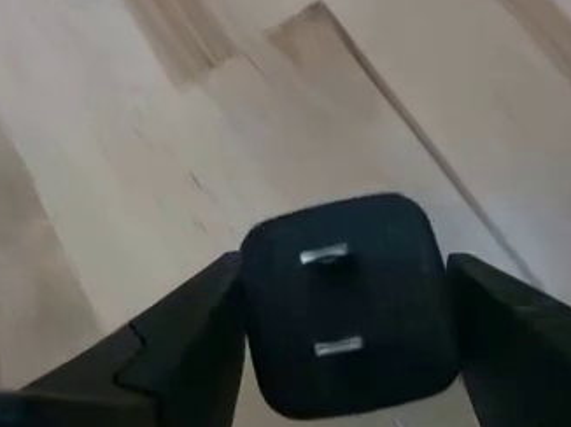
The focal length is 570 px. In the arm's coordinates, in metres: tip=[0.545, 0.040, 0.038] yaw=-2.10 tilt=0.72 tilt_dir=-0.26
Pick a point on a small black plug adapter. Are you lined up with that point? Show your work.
Small black plug adapter: at (344, 303)
Where the gripper would land if lowered straight down: (349, 277)
Offset right in the image ≈ 0.002 m
Offset up in the image ≈ -0.007 m
Image right, in the arm's axes = (cos(yaw), sin(yaw)) = (cos(-2.10), sin(-2.10)) = (-0.505, -0.863)
Image up, in the arm's axes = (-sin(yaw), cos(yaw)) = (0.863, -0.505)
Move = offset right * image right + offset up * image up = 0.002 * (-0.505, -0.863) + (-0.007) * (0.863, -0.505) = (-0.007, 0.002) m
Target = tip + move = (0.545, 0.040) + (-0.007, 0.002) = (0.538, 0.042) m
Length of the move = sqrt((-0.007)^2 + 0.002^2) = 0.007 m
Lined up (within 0.02 m)? 0.007 < 0.02, so yes
